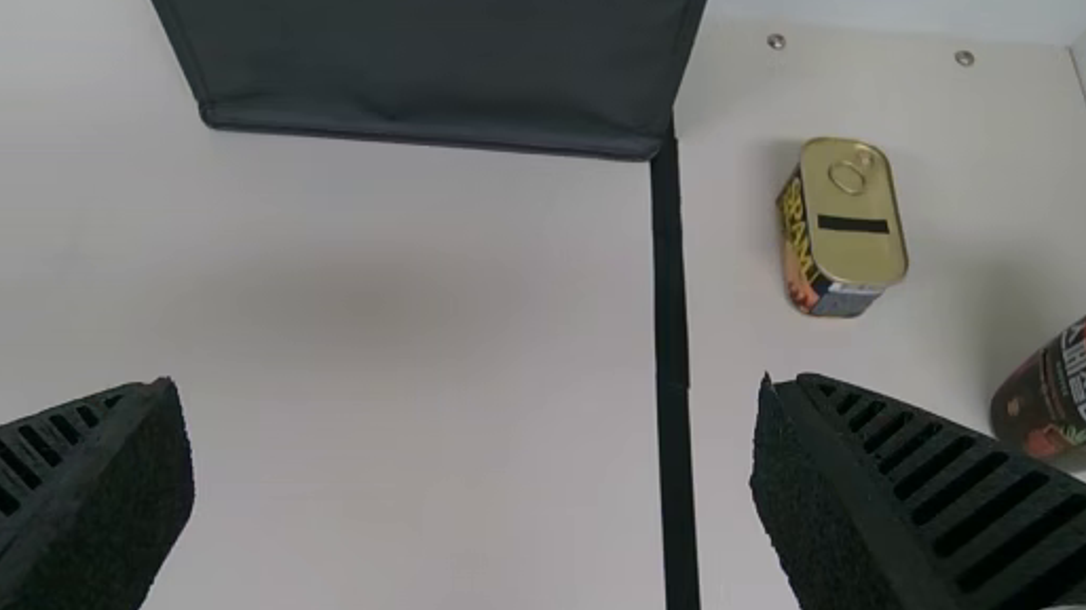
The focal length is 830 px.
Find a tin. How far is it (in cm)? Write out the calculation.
Pixel: (837, 201)
Edges: (833, 138), (850, 315)
Apparent size = √((850 − 833)² + (315 − 138)²) = 178 px
Actual size ≈ 10.9 cm
Depth = focal length × actual size / apparent size = 830 × 10.9 / 178 = 50.8 cm
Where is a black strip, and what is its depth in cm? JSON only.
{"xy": [668, 264], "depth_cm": 50.8}
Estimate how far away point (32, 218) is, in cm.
49.1
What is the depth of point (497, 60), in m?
0.472
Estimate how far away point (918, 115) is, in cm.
57.5
